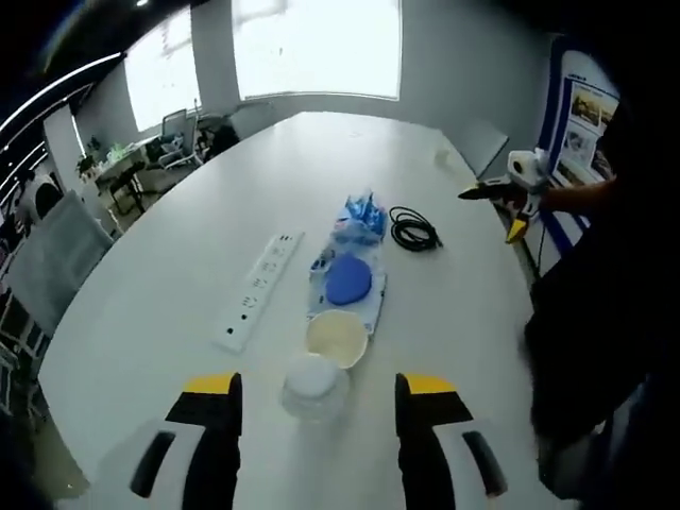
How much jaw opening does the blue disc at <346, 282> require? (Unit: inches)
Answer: 3.1 in
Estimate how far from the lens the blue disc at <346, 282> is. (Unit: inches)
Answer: 15.2 in
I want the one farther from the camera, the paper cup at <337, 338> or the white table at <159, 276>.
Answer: the white table
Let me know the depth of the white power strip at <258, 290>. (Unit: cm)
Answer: 40.2 cm
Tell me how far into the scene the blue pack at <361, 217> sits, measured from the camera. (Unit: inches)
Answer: 18.2 in
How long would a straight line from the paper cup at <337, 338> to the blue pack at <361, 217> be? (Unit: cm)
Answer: 28.4 cm
